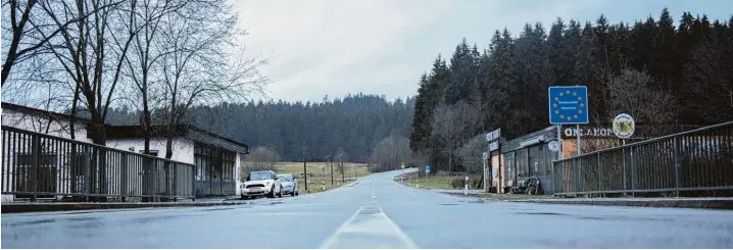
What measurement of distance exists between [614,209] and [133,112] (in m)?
18.2

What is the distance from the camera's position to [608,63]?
194 feet

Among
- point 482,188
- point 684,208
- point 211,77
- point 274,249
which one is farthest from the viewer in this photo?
point 482,188

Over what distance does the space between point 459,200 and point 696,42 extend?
141ft

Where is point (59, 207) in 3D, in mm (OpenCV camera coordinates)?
(-5606, 1511, 11977)

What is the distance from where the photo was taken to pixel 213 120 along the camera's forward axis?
84.5 feet

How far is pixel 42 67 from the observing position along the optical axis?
56.0 ft

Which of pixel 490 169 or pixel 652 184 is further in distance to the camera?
pixel 490 169

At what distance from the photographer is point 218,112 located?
83.2ft

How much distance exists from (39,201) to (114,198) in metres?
3.52

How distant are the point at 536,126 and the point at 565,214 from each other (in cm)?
6952

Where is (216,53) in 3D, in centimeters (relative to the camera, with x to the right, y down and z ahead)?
(-542, -259, 2373)

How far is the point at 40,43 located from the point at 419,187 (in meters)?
56.4

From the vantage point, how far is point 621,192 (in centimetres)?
1692

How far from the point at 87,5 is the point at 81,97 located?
3.57 m

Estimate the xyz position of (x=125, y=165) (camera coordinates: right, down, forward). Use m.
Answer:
(-6.04, 1.02, 16.39)

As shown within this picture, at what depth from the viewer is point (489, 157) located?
49.3m

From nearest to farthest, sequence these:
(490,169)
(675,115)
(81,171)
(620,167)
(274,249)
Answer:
(274,249), (81,171), (620,167), (675,115), (490,169)

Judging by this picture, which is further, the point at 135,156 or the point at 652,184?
the point at 135,156

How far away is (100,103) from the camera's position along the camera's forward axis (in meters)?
21.0

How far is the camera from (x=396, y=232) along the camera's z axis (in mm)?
6043

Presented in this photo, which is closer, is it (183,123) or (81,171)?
(81,171)

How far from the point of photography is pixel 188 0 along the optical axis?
1941 cm
